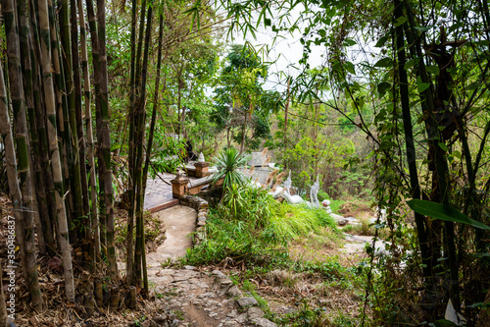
- depth at the green bamboo cane located at (140,150): 3.62 meters
